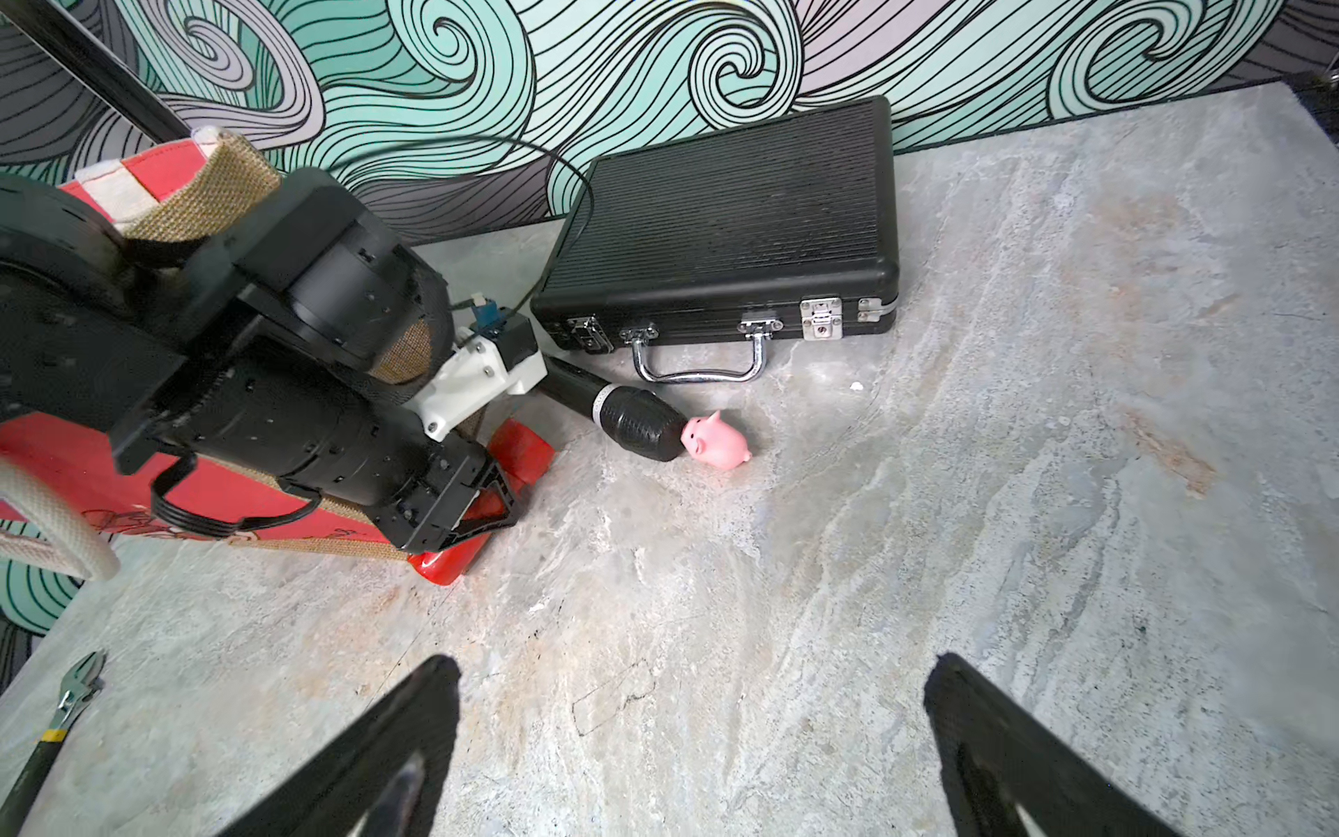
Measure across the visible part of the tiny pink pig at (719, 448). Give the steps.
Physical size ≈ 4.4 cm
Edges: (691, 419), (736, 466)
Size in the image = √((736 − 691)² + (466 − 419)²) = 65 px
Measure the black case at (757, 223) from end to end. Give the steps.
Physical size ≈ 28.6 cm
Edges: (560, 235), (894, 215)
Size in the image = √((894 − 560)² + (235 − 215)²) = 335 px
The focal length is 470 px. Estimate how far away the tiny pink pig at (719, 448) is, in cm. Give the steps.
Distance = focal length × physical size ÷ size in the image = 470 × 4.4 ÷ 65 = 31.8 cm
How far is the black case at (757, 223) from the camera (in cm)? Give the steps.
Distance = focal length × physical size ÷ size in the image = 470 × 28.6 ÷ 335 = 40.1 cm
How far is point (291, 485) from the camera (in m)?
0.242
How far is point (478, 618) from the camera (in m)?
0.341
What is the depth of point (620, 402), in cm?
34.9
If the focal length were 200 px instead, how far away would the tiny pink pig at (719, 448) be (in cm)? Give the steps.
Distance = focal length × physical size ÷ size in the image = 200 × 4.4 ÷ 65 = 13.5 cm
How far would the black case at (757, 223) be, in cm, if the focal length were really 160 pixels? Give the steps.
Distance = focal length × physical size ÷ size in the image = 160 × 28.6 ÷ 335 = 13.7 cm
